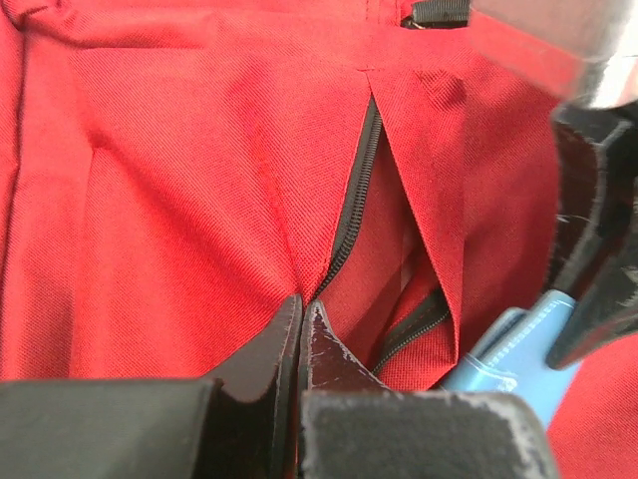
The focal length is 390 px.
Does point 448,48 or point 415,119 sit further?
point 448,48

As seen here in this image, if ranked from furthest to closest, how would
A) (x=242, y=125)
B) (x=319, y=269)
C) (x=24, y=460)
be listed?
(x=242, y=125), (x=319, y=269), (x=24, y=460)

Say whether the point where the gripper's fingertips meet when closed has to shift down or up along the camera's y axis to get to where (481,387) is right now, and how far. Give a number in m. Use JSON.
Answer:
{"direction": "down", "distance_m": 0.033}

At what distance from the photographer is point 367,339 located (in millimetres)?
177

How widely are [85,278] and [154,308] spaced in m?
0.043

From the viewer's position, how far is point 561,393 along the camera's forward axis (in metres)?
0.175

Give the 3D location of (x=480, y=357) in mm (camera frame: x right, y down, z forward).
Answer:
(62, 46, 154)

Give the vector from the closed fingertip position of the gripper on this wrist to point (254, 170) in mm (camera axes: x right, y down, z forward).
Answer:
(-21, -54, 10)

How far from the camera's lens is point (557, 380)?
0.559 feet

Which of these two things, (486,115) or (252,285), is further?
(486,115)

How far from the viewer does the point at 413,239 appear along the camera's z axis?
0.188m

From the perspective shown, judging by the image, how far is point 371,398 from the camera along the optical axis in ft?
0.109

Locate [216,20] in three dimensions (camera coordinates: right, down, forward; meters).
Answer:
(-0.058, -0.119, 0.206)

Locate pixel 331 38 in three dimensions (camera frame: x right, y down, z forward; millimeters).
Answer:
(3, -110, 207)

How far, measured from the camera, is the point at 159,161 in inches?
6.59

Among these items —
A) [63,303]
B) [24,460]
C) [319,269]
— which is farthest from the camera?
[63,303]

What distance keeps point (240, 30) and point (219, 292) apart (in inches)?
5.49

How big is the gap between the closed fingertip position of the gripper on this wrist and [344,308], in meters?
0.028

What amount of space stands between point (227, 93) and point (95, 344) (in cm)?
13.5

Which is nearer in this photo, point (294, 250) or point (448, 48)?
point (294, 250)

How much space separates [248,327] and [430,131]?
116 millimetres

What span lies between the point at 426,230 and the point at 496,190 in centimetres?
6.6

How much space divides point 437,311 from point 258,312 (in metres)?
0.078

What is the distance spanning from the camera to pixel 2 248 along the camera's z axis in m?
0.187

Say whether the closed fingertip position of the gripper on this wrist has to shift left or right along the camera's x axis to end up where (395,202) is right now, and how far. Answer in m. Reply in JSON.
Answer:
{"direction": "right", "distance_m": 0.041}

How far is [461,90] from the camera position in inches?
7.00

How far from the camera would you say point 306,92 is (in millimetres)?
169
